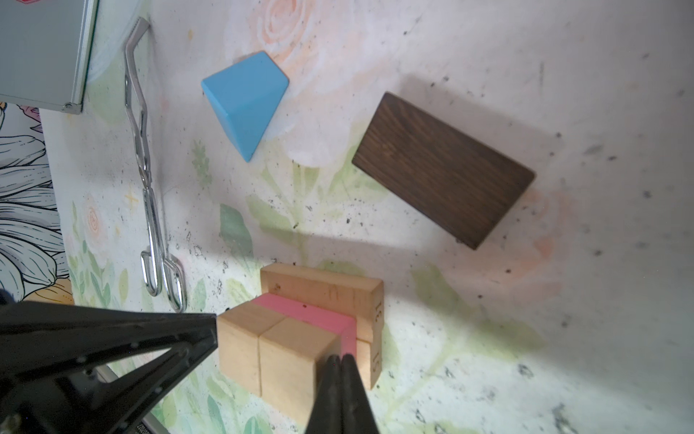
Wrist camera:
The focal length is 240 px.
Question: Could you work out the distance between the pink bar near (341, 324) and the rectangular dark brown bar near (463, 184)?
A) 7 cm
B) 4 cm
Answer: A) 7 cm

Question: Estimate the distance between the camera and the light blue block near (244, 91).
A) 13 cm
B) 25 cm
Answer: A) 13 cm

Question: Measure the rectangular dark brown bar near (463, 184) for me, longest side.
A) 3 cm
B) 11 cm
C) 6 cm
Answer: C) 6 cm

